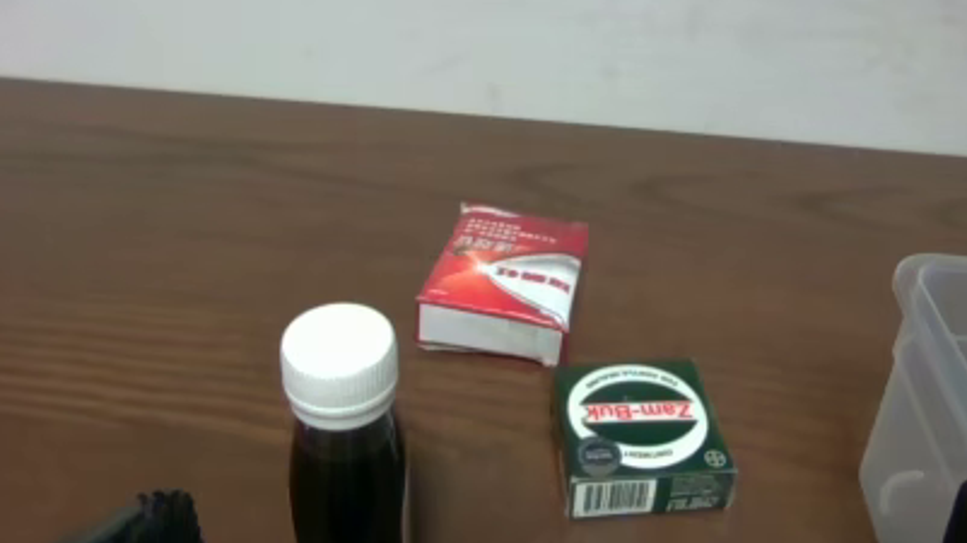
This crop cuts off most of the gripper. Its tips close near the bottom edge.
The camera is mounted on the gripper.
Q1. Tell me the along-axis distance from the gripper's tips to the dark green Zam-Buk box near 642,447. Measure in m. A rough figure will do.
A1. ~0.16 m

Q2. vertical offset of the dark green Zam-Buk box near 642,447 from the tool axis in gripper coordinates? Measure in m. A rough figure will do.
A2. Down 0.13 m

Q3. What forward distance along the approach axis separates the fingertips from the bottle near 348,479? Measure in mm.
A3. ~89 mm

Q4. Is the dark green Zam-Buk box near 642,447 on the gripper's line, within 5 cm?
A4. No

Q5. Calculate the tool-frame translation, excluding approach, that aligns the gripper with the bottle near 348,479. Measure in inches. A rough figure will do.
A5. Left 2 in; down 3 in

